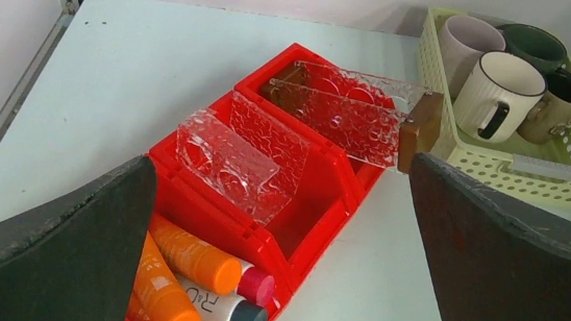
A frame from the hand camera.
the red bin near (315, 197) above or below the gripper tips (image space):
below
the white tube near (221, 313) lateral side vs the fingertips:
left
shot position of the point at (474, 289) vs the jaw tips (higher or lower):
lower
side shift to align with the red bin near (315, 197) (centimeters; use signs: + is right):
3.3
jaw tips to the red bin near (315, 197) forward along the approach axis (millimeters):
155
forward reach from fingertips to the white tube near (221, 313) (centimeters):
1.7
